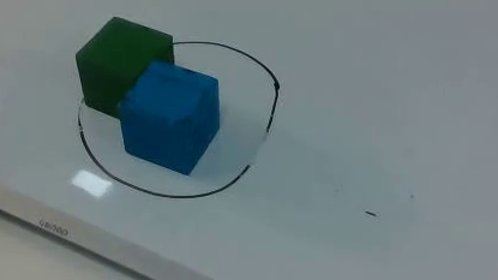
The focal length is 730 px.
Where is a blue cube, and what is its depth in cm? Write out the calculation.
Pixel: (171, 109)
Opposite edges: (152, 161), (186, 69)
Size in pixels = √((186 − 152)² + (161 − 69)²) = 98 px
Actual size ≈ 6.7 cm
Depth = focal length × actual size / size in pixels = 730 × 6.7 / 98 = 49.9 cm
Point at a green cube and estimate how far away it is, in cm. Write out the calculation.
Pixel: (115, 57)
Opposite edges: (84, 97), (152, 30)
Size in pixels = √((152 − 84)² + (97 − 30)²) = 95 px
Actual size ≈ 7.0 cm
Depth = focal length × actual size / size in pixels = 730 × 7.0 / 95 = 53.8 cm
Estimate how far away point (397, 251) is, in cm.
45.1
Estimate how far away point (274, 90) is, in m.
0.547
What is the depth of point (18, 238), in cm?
47.3
